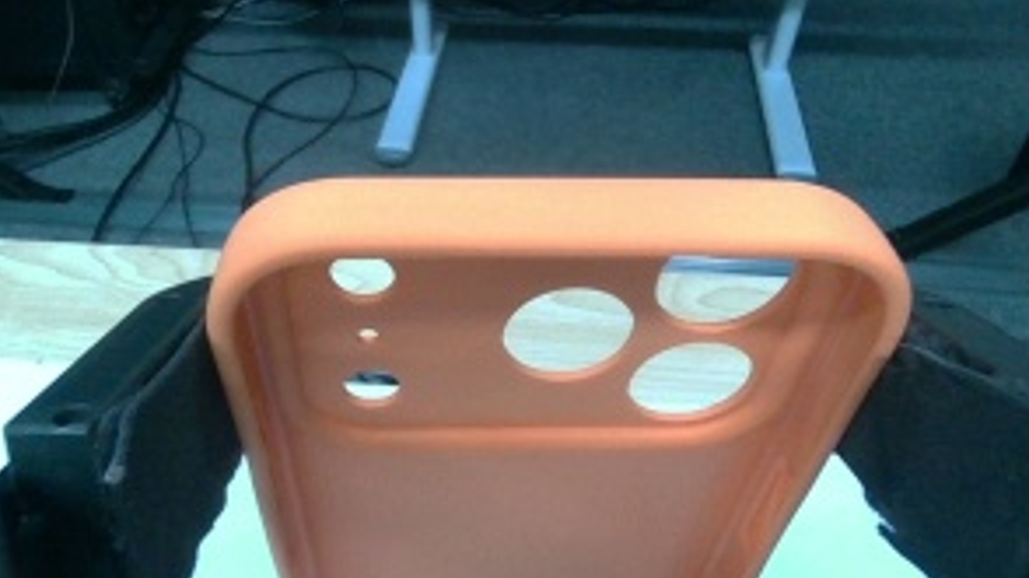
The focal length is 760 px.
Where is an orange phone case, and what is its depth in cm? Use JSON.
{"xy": [526, 509], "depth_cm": 10.1}
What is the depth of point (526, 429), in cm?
9.3
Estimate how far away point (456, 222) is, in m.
0.070
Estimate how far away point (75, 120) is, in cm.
157.6
